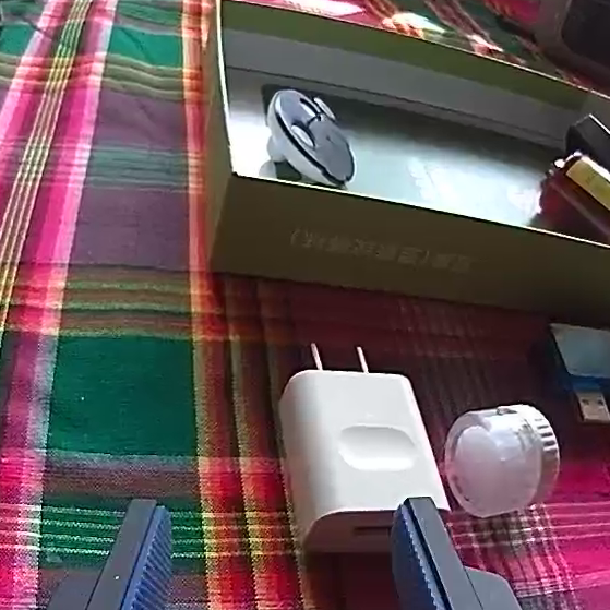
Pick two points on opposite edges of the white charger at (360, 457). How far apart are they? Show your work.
Real size ~ 4.4 cm
Opposite edges: (347, 370), (375, 552)
Size in pixels = sqrt((375 - 347)**2 + (552 - 370)**2) = 184 px
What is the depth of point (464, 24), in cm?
45.4
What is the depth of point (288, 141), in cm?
21.9
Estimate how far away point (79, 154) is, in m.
0.228
